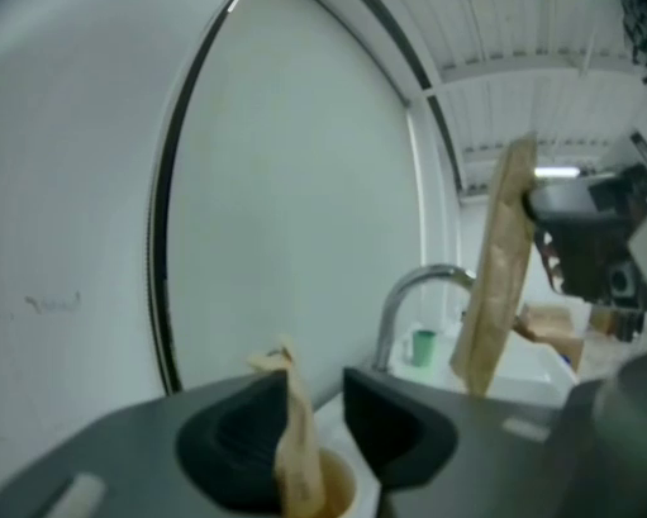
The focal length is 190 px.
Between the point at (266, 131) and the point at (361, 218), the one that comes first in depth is the point at (266, 131).
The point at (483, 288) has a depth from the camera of 0.092m.
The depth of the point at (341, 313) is 0.528m.
